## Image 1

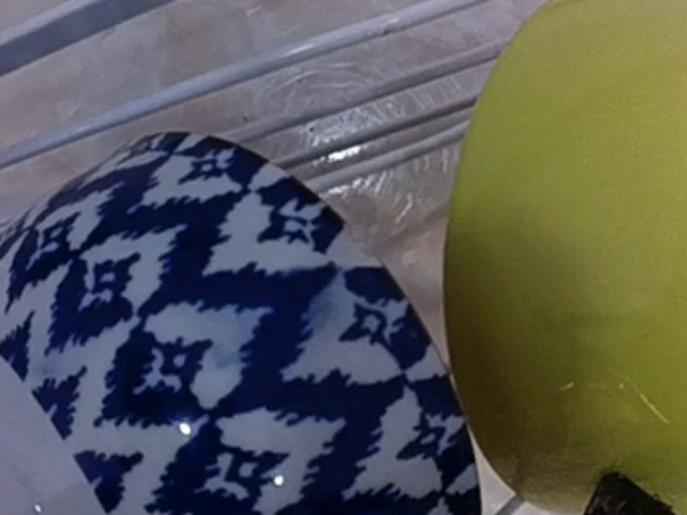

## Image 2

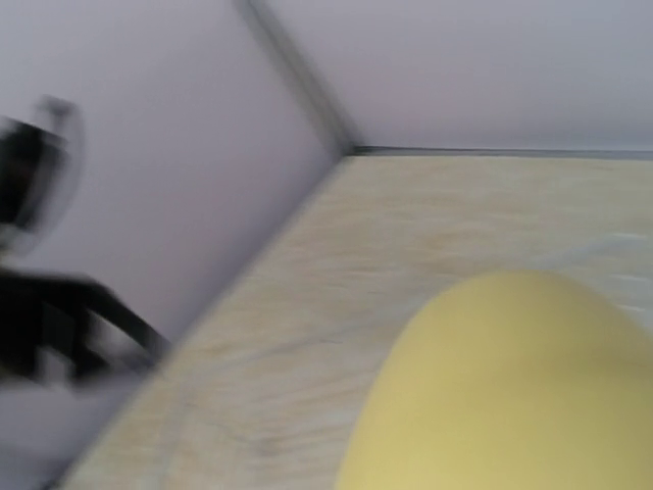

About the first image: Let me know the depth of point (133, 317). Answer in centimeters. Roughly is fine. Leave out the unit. 9
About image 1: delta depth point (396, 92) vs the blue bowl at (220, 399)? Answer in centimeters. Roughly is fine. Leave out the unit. 12
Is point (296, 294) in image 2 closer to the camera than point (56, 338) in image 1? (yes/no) no
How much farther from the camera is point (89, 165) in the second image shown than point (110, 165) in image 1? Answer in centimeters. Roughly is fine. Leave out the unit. 57
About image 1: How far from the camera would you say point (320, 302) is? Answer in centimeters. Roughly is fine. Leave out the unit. 9
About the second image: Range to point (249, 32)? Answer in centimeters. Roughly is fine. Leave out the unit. 80
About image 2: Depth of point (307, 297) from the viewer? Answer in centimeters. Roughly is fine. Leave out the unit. 67
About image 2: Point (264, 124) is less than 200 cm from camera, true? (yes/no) yes
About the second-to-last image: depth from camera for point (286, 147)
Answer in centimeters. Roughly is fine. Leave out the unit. 20
